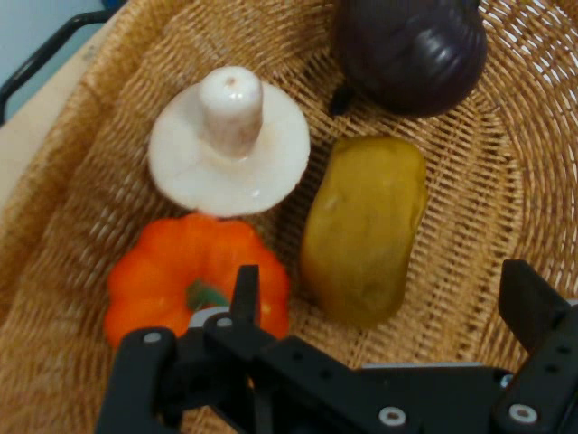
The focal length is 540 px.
Input: What is the direct line distance between the dark purple onion seen at (x=410, y=50) and pixel (x=557, y=183) (mm)? Format: JSON
Output: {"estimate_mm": 120}
Input: Estimate the distance between the camera and the dark purple onion seen at (x=410, y=50). In mm, please. Format: JSON
Output: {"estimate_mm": 243}
Input: What's the depth to pixel (x=557, y=183) (mm)? Format: JSON
Output: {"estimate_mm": 298}
Input: Tell me the distance from the viewpoint to pixel (x=229, y=182). In mm, please. Format: JSON
Output: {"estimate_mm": 262}
Input: The orange pumpkin seen at (x=194, y=284) — depth (mm)? Format: JSON
Output: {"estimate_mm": 228}
Input: please estimate depth for the white mushroom seen at (x=231, y=146)
In mm, please. Format: JSON
Output: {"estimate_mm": 249}
Input: Tell me the distance from the camera to the yellow-brown potato seen at (x=367, y=226). In mm, please. Format: JSON
Output: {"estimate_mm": 244}
